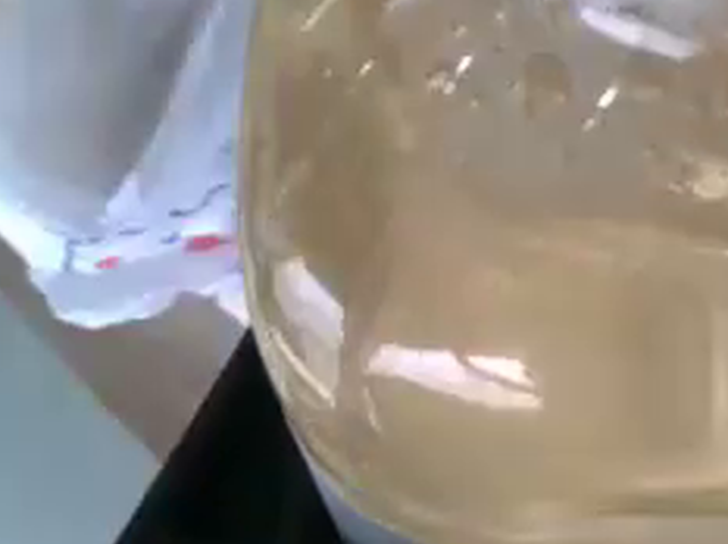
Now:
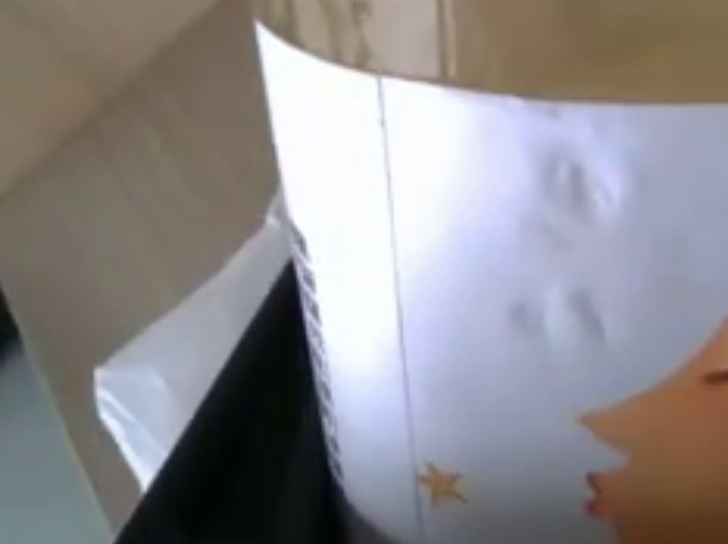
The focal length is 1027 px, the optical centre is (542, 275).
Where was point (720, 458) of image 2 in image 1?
out of view
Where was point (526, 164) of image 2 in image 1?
out of view
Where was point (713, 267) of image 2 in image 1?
out of view
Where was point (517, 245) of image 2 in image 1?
out of view
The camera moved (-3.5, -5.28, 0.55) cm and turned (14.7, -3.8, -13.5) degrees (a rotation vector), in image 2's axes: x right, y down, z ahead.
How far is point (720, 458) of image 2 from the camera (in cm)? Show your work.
Same point in image 1: out of view, so can't triangulate
Estimated depth ≈ 7.0 cm
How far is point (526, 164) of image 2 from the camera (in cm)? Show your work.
Same point in image 1: out of view, so can't triangulate
Estimated depth ≈ 6.1 cm
